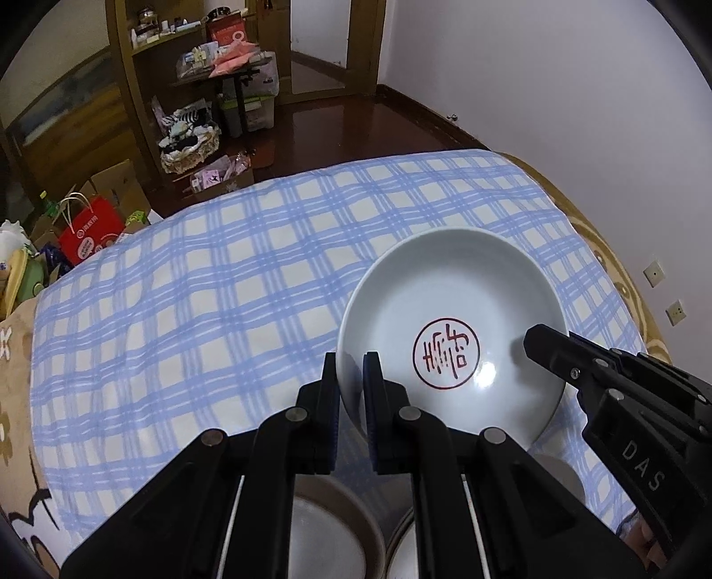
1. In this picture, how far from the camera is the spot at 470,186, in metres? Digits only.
0.346
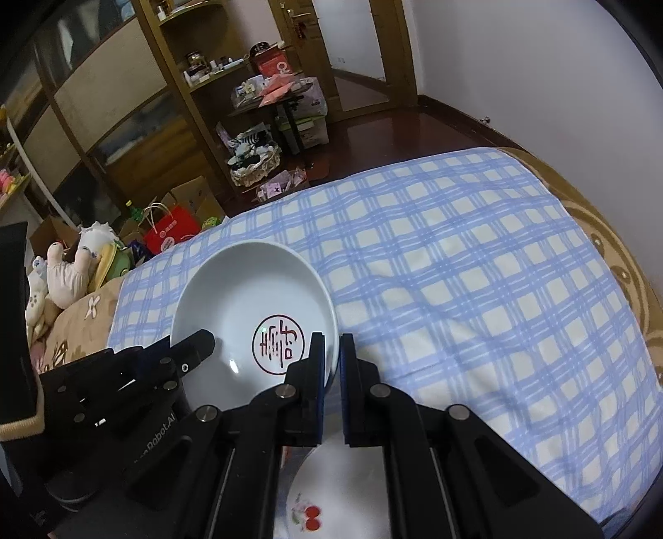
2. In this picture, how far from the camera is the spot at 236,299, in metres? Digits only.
0.167
